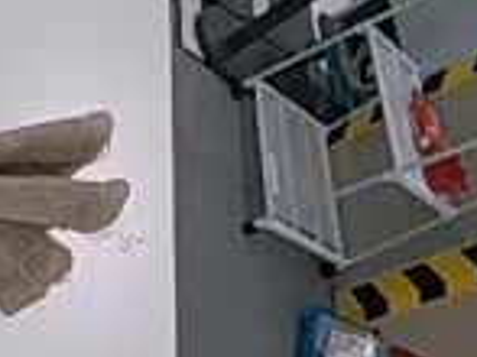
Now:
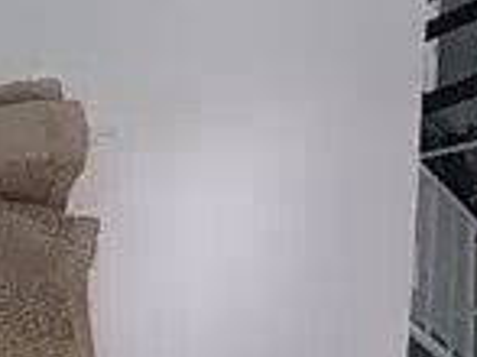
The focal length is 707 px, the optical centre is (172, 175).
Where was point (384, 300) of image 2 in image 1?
[146, 113]
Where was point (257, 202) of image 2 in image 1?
[21, 44]
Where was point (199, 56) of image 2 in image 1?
out of view
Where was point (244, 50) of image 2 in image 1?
out of view
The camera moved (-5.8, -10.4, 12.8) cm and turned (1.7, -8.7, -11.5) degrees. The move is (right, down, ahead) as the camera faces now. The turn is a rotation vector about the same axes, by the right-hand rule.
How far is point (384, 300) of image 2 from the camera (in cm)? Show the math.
In image 1: (146, 113)
Lens distortion: small
Without the rotation = (146, 113) rotated by (-1.7, 8.7, 11.5) degrees = (264, 140)
Shift in y = 140 - 300 = -160 px
Pixels from centre = 140 - 175 = -35 px
Depth = (focal length * move down - pixels from centre * move ahead) / shift = (707 * (-10.4) - (-35) * 12.8) / (-160) = (-7352.8 - (-448)) / (-160) = -6904.8 / (-160) = 43.2 cm
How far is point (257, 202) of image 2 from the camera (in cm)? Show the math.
In image 1: (21, 44)
Lens distortion: small
Without the rotation = (21, 44) rotated by (-1.7, 8.7, 11.5) degrees = (157, 51)
Shift in y = 51 - 202 = -151 px
Pixels from centre = 51 - 175 = -124 px
Depth = (focal length * move down - pixels from centre * move ahead) / shift = (707 * (-10.4) - (-124) * 12.8) / (-151) = (-7352.8 - (-1587.2)) / (-151) = -5765.6 / (-151) = 38.2 cm
